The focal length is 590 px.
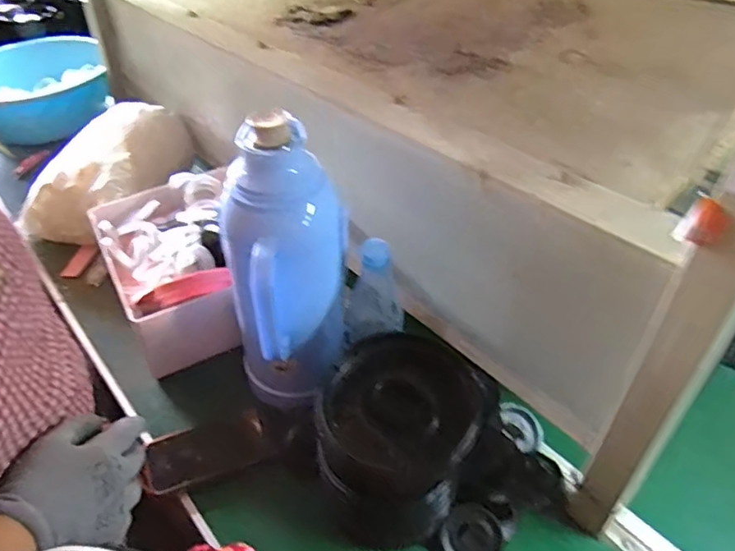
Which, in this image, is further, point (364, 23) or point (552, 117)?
point (364, 23)

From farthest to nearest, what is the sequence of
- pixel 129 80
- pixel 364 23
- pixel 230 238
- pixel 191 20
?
pixel 129 80 → pixel 191 20 → pixel 364 23 → pixel 230 238

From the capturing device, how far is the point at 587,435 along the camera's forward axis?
605 millimetres

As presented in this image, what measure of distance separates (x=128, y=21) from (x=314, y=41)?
1.636 feet

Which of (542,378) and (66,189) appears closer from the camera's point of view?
(542,378)

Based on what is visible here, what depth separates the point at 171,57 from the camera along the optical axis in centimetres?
108.8

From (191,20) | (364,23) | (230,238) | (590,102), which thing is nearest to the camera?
(230,238)

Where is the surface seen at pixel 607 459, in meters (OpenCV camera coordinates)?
(0.219, 0.170, 0.589)

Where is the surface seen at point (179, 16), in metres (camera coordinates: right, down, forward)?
(-0.343, -0.472, 1.017)

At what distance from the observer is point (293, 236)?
0.604m

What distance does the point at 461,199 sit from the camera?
0.623 metres

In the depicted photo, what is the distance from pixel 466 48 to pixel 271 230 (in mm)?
376

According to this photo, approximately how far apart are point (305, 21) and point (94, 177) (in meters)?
0.430

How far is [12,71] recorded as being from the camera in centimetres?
129.3

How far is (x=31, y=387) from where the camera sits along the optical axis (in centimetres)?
41.9

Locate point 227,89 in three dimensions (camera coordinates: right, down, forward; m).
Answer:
(-0.258, -0.343, 1.045)

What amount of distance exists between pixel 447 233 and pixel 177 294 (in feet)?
1.139

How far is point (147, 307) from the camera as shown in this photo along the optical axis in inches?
29.04

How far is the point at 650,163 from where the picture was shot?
567 millimetres

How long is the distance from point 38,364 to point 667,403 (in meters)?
0.508

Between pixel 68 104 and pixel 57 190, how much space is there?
1.344ft

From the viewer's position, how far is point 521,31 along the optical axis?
0.804 meters
